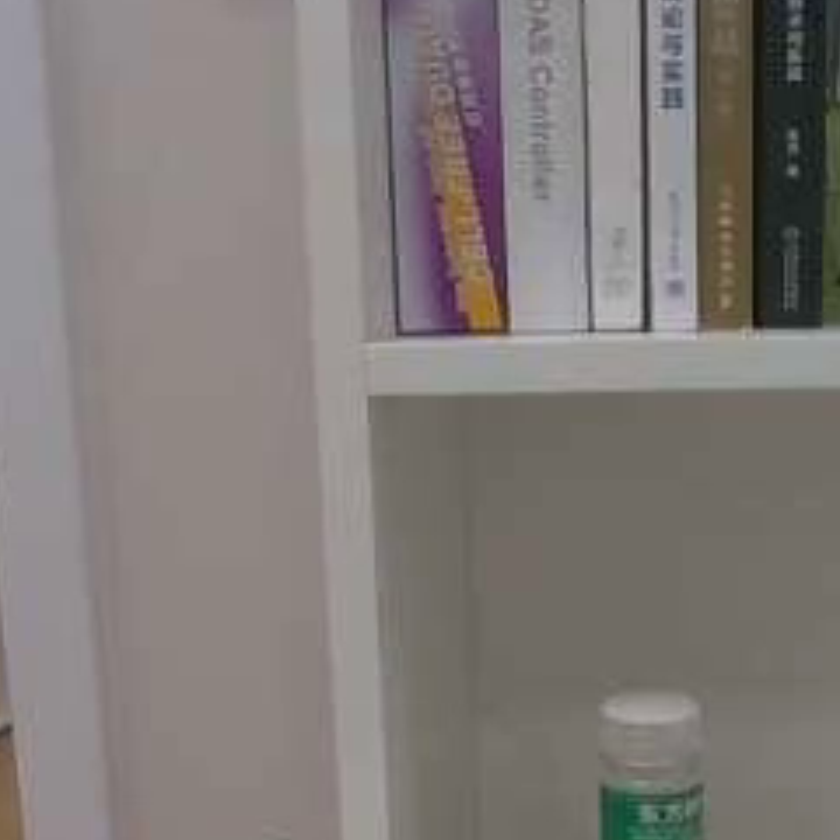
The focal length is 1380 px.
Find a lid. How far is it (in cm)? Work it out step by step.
Position in the image: (649, 729)
Edge pixels: (600, 729), (701, 729)
Span in the image = 701 - 600 = 101 px
True span: about 3.8 cm
Depth = focal length * true span / span in the image = 1380 * 3.8 / 101 = 51.9 cm
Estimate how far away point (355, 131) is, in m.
0.46
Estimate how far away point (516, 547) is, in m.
0.72
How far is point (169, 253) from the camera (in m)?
0.72
